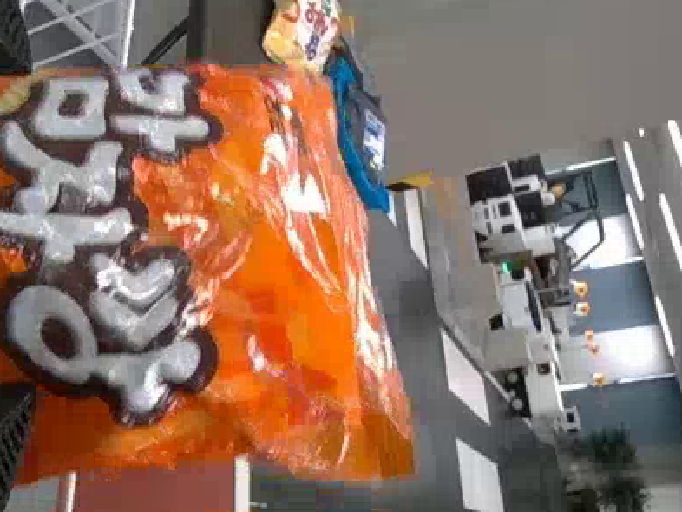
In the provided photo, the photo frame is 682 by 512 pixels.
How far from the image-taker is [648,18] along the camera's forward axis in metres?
1.714

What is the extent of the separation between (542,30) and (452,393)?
14.369ft

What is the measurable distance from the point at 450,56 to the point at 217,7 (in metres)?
0.879

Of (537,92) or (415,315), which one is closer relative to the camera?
(537,92)

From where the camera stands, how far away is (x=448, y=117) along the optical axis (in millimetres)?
2039

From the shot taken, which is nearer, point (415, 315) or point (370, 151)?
point (370, 151)

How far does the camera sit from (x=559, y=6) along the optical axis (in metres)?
1.686

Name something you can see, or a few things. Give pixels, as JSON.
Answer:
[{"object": "orange bag", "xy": [117, 249]}]

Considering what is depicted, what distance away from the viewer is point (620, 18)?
5.642ft

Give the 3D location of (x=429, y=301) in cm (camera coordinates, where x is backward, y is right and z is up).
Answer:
(-581.8, 73.0, -37.4)

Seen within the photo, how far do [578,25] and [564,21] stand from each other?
40mm

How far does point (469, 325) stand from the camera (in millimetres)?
6584

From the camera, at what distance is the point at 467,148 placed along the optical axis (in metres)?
2.182

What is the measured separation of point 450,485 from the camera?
5.053 meters

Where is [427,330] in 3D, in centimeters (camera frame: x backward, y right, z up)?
(-551.0, 67.7, -58.8)

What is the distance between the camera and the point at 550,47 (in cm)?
180.8

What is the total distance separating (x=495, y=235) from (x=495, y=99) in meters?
5.872
